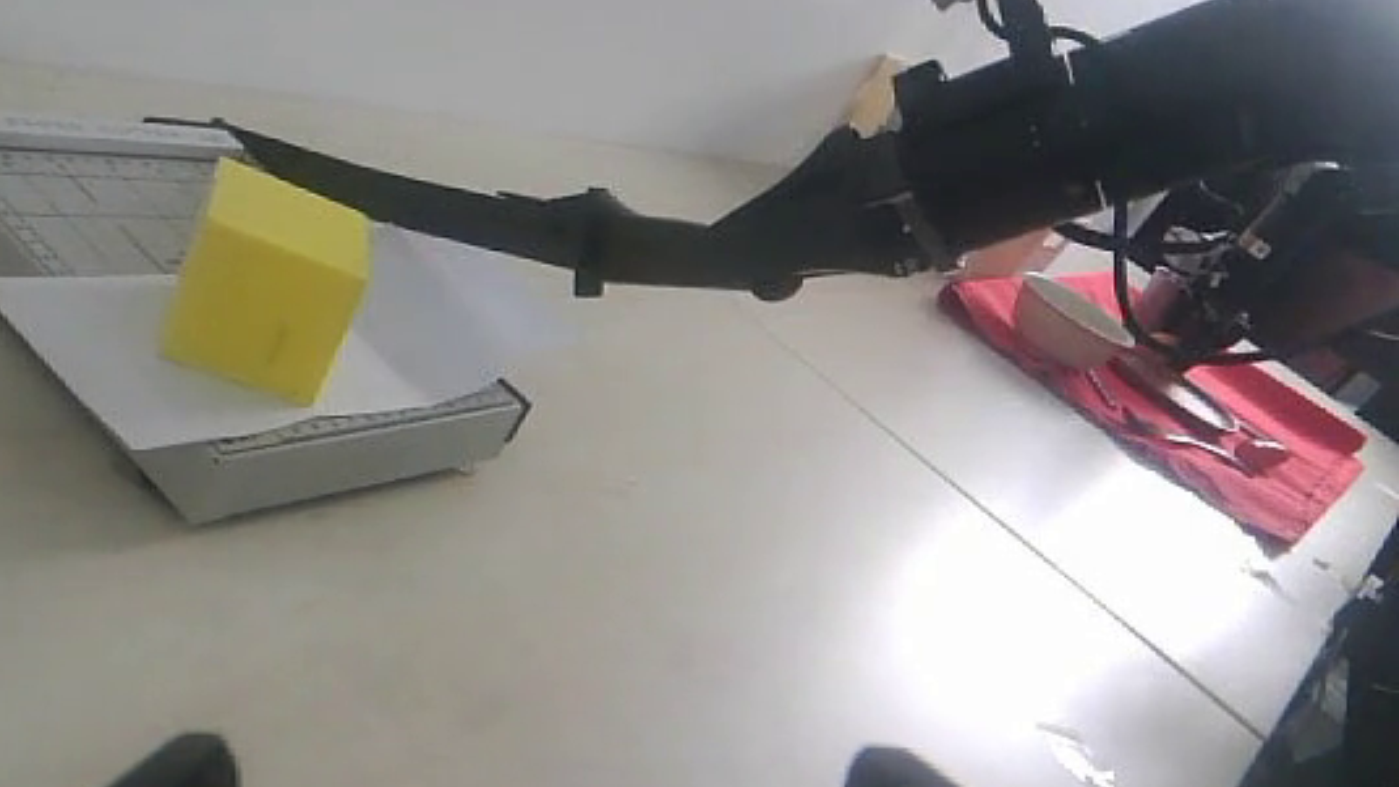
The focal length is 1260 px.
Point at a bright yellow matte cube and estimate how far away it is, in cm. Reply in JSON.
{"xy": [275, 275], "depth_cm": 45.6}
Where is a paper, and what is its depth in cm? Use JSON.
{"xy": [443, 322], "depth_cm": 58.5}
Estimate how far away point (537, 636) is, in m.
0.514
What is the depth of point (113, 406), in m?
0.437
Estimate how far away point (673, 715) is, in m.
0.515
